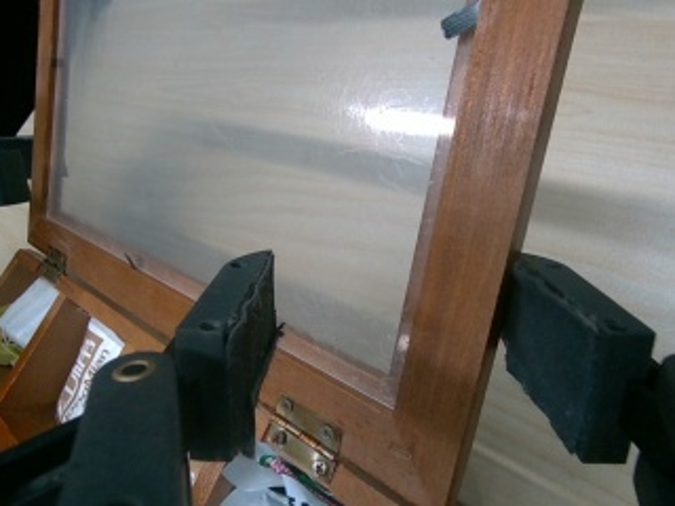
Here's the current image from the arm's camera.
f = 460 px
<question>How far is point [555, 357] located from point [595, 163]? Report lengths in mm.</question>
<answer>133</answer>
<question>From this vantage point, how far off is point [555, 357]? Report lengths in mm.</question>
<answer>73</answer>
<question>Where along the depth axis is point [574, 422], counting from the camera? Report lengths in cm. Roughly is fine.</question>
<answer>7</answer>
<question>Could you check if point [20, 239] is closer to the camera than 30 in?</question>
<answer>Yes</answer>
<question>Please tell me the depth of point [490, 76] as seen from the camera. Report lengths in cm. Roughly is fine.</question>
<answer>8</answer>
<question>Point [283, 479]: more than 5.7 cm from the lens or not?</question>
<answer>Yes</answer>
